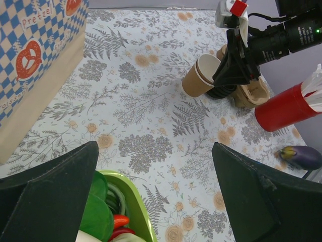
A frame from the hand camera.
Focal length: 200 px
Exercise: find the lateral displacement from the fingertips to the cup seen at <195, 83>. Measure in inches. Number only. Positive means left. -3.9
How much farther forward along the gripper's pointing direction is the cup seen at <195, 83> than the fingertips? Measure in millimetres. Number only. 325
